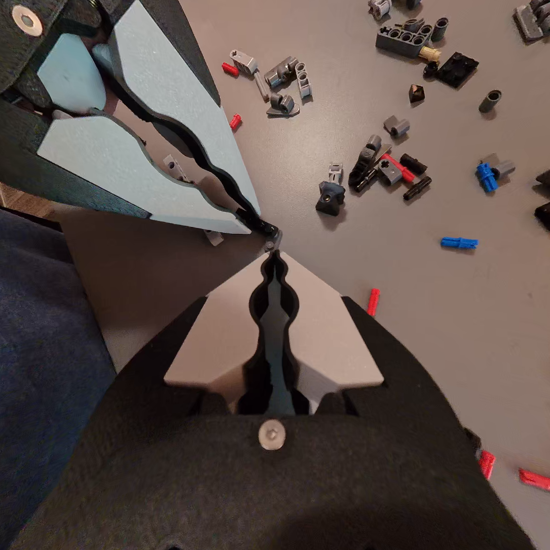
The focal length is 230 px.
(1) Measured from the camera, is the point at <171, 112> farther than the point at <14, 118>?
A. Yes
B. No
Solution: A
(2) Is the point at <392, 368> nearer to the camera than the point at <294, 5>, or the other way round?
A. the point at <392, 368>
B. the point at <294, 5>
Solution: A
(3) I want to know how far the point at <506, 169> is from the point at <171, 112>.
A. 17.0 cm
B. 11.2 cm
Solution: A
